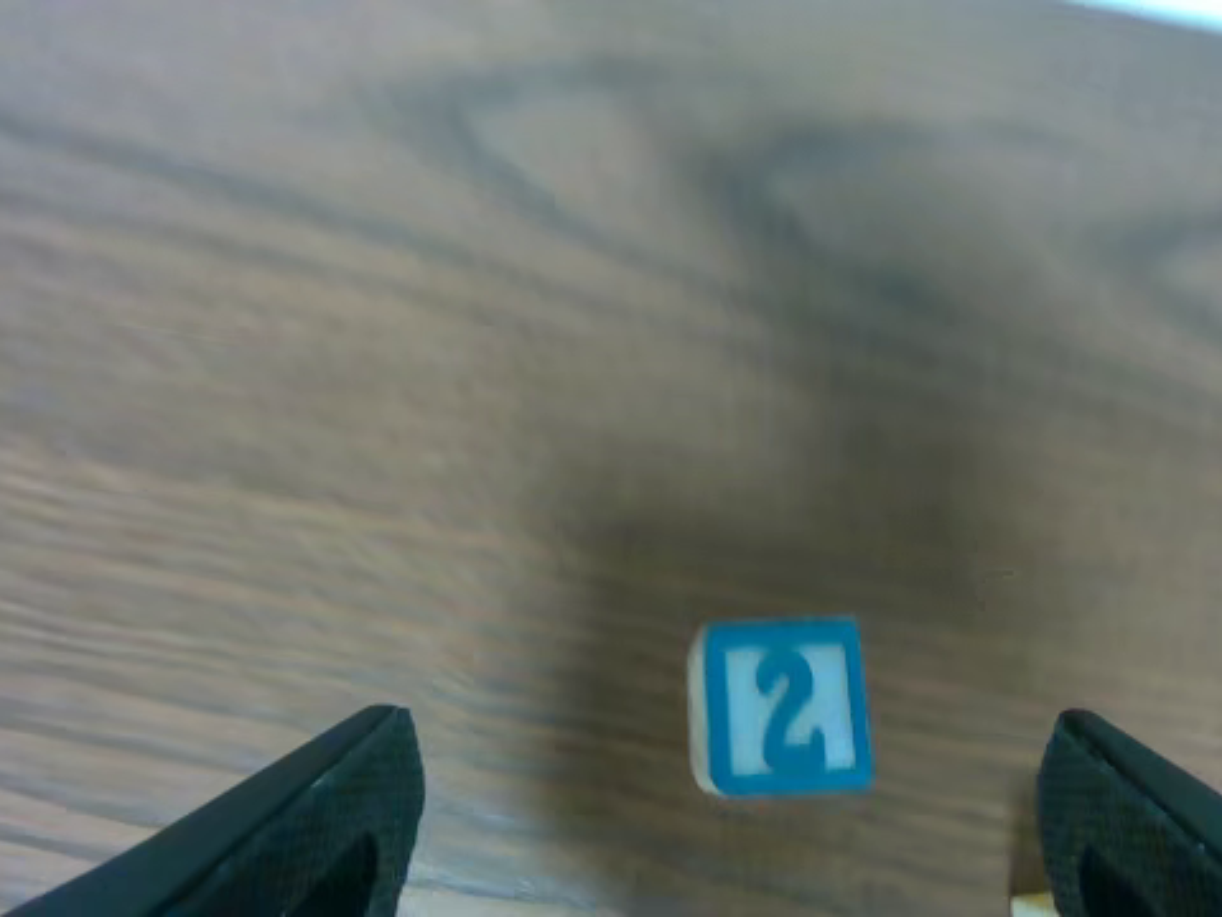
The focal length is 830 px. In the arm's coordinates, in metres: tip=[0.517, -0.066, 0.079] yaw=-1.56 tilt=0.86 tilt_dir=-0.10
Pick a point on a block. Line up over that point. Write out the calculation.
Block: pixel (777, 671)
Where the gripper would land: (663, 774)
Gap right in the image ~ 0.018 m
Gap up in the image ~ 0.018 m
Image right, in the arm's axes = (cos(yaw), sin(yaw)) = (cos(-1.56), sin(-1.56)) = (0.011, -1.000)
Image up, in the arm's axes = (-sin(yaw), cos(yaw)) = (1.000, 0.011)
Move = gap right * image right + gap up * image up = 0.018 * (0.011, -1.000) + 0.018 * (1.000, 0.011) = (0.018, -0.018) m
Target = tip + move = (0.517, -0.066) + (0.018, -0.018) = (0.535, -0.084) m
Distance to move = sqrt(0.018**2 + (-0.018)**2) = 0.025 m
Lined up before moving (within 0.02 m)? 0.025 >= 0.02, so no
